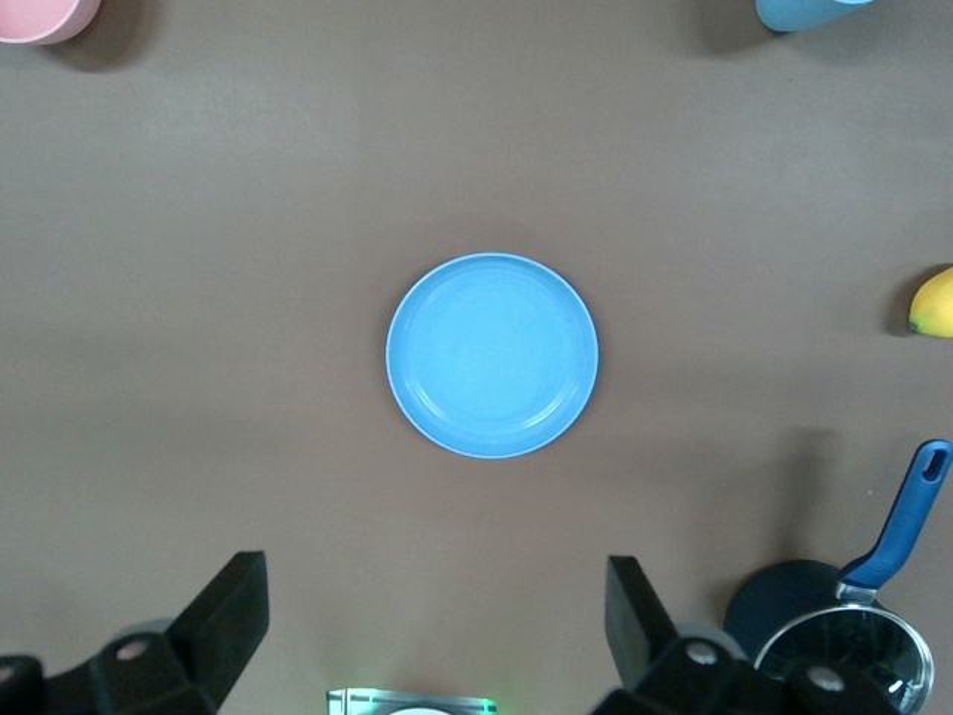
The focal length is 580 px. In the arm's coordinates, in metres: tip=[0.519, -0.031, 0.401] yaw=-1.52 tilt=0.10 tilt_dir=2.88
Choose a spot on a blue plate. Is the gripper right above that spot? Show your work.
Blue plate: at (493, 355)
Spot straight below the gripper: (477, 333)
Gap right in the picture ≈ 0.015 m
Gap up in the picture ≈ -0.022 m
Picture right, in the arm's axes = (cos(yaw), sin(yaw)) = (cos(-1.52), sin(-1.52)) = (0.051, -0.999)
Picture up, in the arm's axes = (-sin(yaw), cos(yaw)) = (0.999, 0.051)
Move = gap right × picture right + gap up × picture up = 0.015 × (0.051, -0.999) + (-0.022) × (0.999, 0.051) = (-0.021, -0.016) m
Goal = tip + move = (0.519, -0.031) + (-0.021, -0.016) = (0.498, -0.047) m
Length of the move = √((-0.021)² + (-0.016)²) = 0.026 m
Lined up (within 0.02 m)? 0.026 ≥ 0.02, so no
